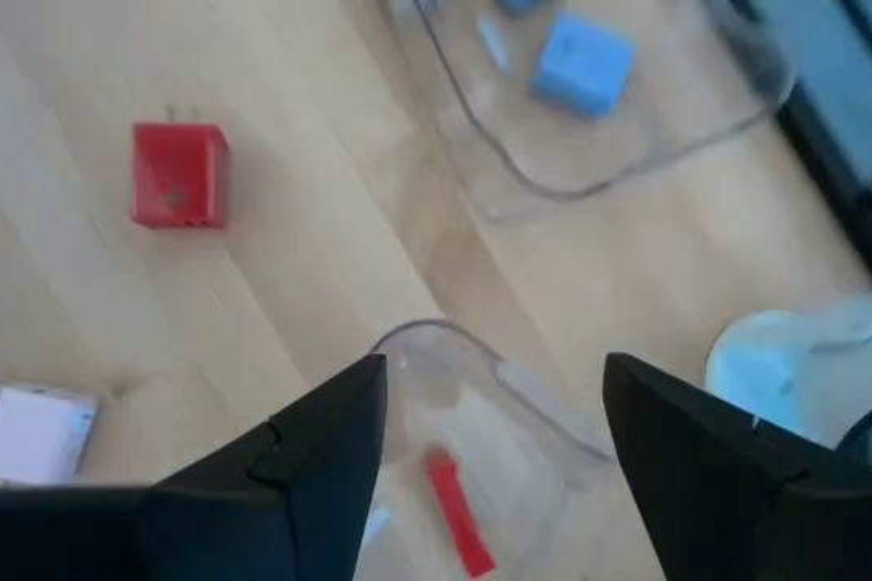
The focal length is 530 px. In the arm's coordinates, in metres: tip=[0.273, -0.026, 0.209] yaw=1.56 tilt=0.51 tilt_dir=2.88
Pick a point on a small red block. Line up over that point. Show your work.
Small red block: pixel (178, 171)
Spot straight below the gripper: (421, 364)
Offset right in the image ≈ -0.140 m
Offset up in the image ≈ 0.106 m
Image right, in the arm's axes = (cos(yaw), sin(yaw)) = (cos(1.56), sin(1.56)) = (0.011, 1.000)
Image up, in the arm's axes = (-sin(yaw), cos(yaw)) = (-1.000, 0.011)
Move = offset right · image right + offset up · image up = -0.140 · (0.011, 1.000) + 0.106 · (-1.000, 0.011) = (-0.108, -0.139) m
New position = tip + move = (0.273, -0.026) + (-0.108, -0.139) = (0.165, -0.165) m
Length of the move = √((-0.108)² + (-0.139)²) = 0.176 m
Lined up before moving (within 0.02 m)? 0.176 ≥ 0.02, so no
